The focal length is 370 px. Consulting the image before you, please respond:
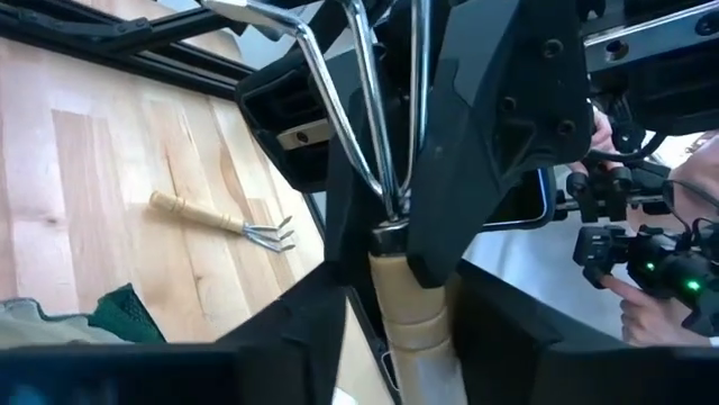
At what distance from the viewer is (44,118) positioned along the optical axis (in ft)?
1.062

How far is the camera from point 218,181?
424mm

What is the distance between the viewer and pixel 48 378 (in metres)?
0.036

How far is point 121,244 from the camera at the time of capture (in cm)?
30.8

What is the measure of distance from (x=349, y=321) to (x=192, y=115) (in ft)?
1.059

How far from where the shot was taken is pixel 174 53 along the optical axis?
18.83 inches

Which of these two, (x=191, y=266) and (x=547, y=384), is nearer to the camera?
(x=547, y=384)

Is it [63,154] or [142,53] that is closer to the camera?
[63,154]

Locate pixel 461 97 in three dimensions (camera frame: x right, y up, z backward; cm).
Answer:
(2.2, 2.4, -8.1)

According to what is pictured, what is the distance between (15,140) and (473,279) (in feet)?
1.260

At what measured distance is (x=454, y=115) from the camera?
0.255ft

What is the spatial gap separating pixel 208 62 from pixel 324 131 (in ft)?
1.459

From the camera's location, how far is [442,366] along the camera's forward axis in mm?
85

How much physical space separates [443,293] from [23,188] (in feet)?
1.141

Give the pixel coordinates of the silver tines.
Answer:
(336, 102)

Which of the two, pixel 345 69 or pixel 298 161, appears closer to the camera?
pixel 345 69

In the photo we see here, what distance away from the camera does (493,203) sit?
0.275 ft

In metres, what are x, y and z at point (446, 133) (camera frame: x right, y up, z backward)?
(0.018, 0.015, -0.077)
